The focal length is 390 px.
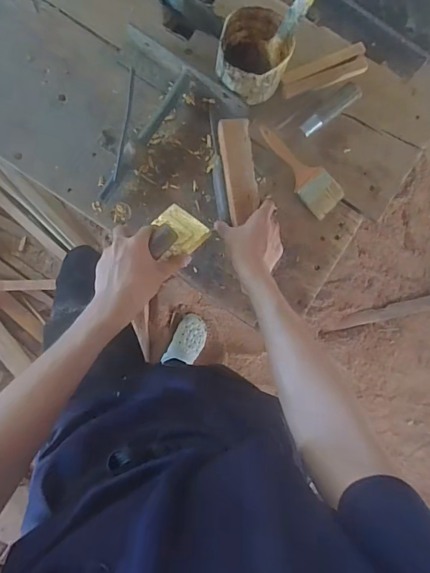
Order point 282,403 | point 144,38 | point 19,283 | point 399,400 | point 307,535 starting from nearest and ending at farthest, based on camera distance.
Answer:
point 307,535 < point 282,403 < point 144,38 < point 19,283 < point 399,400

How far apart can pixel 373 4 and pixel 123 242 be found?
28.63 inches

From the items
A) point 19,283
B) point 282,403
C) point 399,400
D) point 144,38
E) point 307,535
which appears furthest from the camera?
point 399,400

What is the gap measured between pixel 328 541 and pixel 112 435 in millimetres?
273

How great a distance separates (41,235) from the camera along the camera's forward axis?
146.4cm

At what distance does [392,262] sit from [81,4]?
1.353 m

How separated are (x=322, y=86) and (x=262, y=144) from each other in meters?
0.145

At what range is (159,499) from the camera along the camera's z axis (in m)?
0.338

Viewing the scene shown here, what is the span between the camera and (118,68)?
26.48 inches

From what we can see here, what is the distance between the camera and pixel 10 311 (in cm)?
141.0

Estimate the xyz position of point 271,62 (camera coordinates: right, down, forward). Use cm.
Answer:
(9.2, -36.9, 62.0)

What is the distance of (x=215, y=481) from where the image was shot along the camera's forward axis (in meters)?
0.354

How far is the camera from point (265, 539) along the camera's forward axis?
299mm

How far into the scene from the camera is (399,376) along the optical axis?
159.0cm

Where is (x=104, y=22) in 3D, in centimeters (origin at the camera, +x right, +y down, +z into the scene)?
(-19.9, -47.6, 67.3)

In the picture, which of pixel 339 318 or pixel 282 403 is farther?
pixel 339 318

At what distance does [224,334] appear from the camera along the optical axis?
1.460 metres

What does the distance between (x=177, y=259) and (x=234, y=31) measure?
16.06 inches

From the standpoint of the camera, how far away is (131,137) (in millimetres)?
648

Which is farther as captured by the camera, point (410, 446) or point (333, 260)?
point (410, 446)

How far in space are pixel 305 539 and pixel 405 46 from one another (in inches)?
35.19

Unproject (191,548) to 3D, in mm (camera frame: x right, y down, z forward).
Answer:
(-16, 183, 290)

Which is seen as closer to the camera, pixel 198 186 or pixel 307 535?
pixel 307 535
